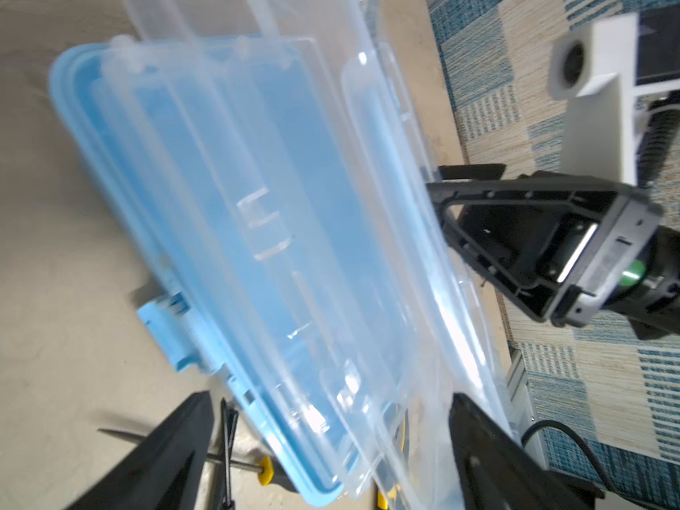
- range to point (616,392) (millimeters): 572
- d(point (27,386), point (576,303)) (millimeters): 288
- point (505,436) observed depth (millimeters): 74
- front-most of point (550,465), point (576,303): point (576,303)
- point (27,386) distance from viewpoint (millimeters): 146
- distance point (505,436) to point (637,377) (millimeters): 702
